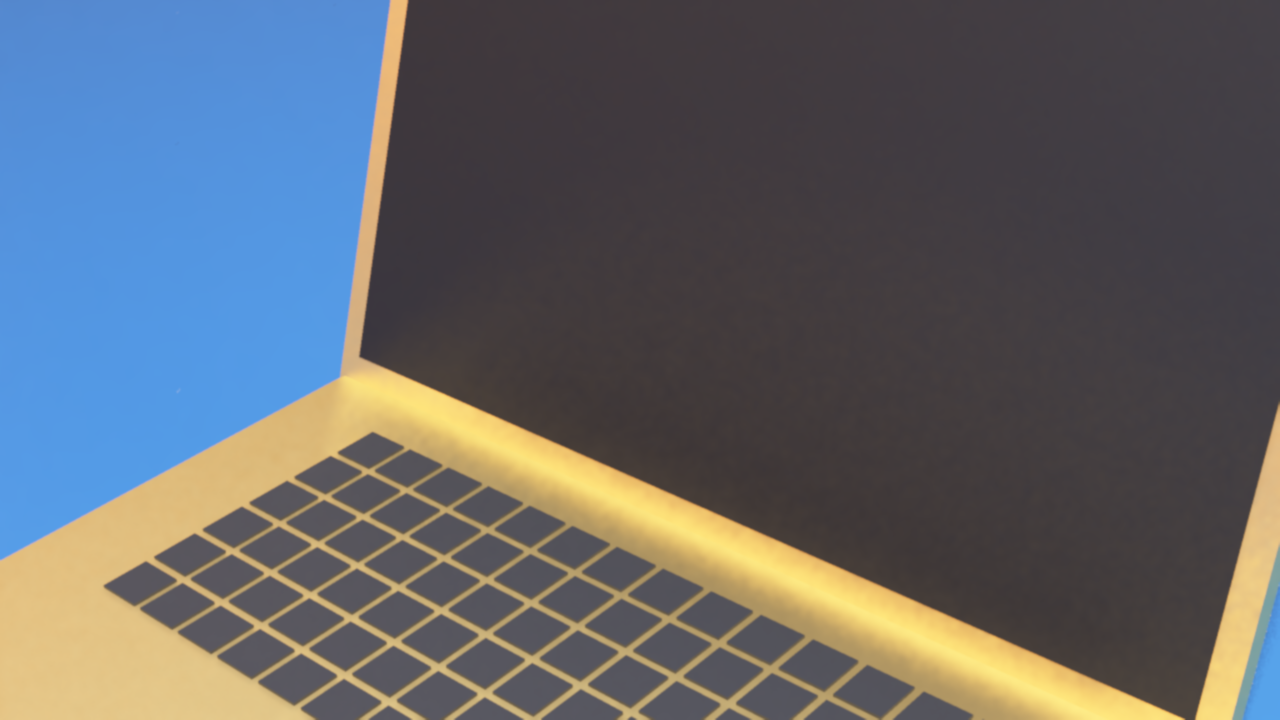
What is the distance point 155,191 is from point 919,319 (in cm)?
46.2

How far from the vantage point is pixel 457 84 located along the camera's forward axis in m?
0.653

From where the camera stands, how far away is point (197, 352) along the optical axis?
2.466 feet

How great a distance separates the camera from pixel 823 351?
566 millimetres

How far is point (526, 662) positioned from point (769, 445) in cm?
9.8

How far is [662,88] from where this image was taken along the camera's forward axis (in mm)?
596

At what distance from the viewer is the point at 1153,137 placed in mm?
494

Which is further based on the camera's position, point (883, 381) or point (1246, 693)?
point (883, 381)

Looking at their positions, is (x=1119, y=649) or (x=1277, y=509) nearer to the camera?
(x=1277, y=509)

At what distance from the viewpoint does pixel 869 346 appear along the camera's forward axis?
1.822 ft

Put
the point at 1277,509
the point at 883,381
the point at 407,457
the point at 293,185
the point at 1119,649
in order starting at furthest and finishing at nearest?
the point at 293,185
the point at 407,457
the point at 883,381
the point at 1119,649
the point at 1277,509

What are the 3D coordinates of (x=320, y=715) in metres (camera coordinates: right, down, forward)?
(-0.089, 0.099, 0.537)

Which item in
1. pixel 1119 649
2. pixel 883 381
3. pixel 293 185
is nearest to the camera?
pixel 1119 649

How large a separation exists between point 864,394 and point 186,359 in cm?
30.6

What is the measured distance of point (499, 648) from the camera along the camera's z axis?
55.8 centimetres

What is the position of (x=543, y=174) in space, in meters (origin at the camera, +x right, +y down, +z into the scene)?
(-0.032, -0.061, 0.631)

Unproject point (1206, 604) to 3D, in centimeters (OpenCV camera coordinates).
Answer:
(14.5, 6.3, 49.6)

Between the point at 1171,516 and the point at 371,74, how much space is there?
603 millimetres

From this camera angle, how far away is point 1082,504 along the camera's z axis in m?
0.516

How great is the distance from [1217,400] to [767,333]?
0.464 ft

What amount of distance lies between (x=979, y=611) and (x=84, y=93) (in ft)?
2.087

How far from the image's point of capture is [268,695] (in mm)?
547

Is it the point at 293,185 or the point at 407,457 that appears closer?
the point at 407,457
